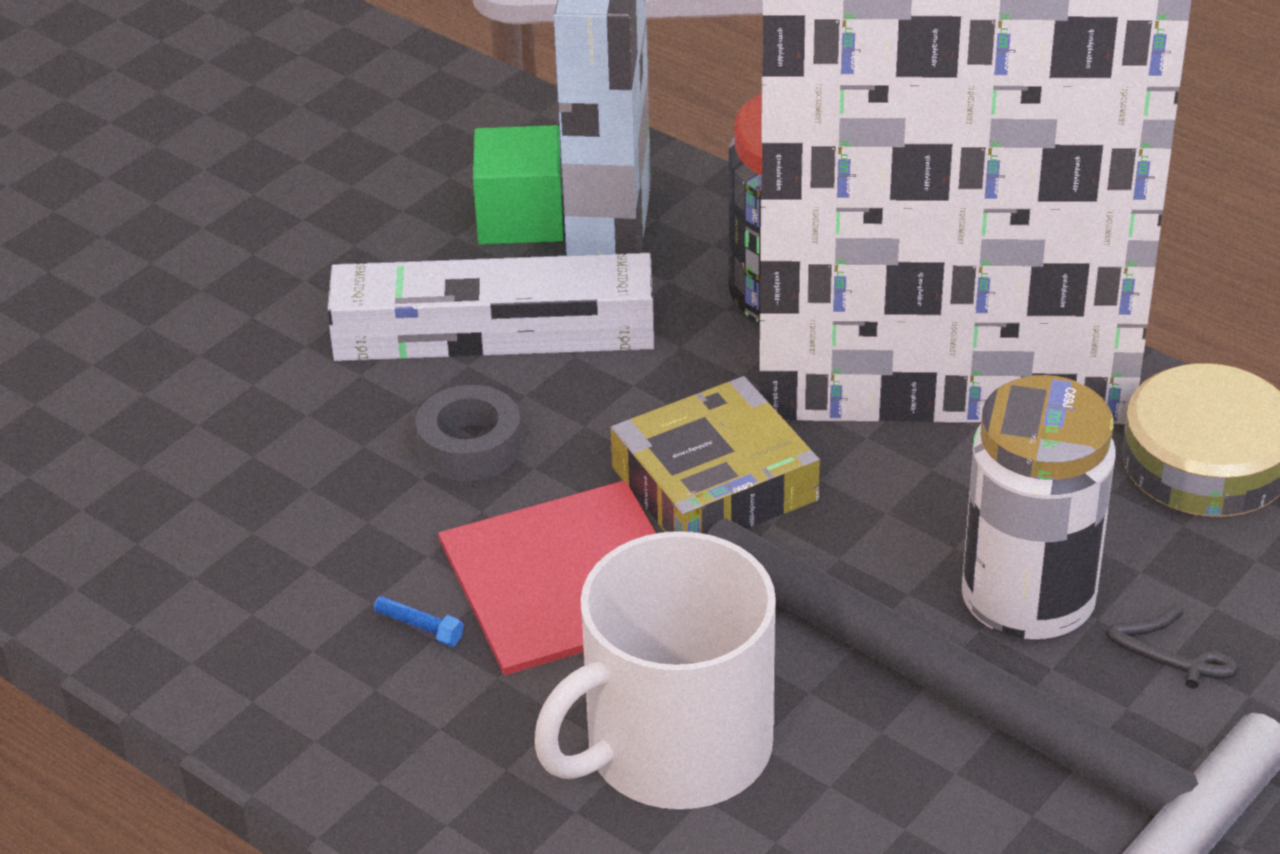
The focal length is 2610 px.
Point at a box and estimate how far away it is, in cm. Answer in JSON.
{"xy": [715, 460], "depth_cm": 129.8}
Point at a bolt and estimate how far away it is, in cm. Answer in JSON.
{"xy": [422, 620], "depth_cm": 124.9}
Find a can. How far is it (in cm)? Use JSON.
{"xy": [1205, 440], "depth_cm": 129.2}
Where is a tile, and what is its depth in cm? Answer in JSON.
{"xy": [540, 570], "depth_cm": 127.7}
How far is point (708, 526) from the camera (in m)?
1.29
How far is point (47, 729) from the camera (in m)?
2.35
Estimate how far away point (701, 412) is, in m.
1.33
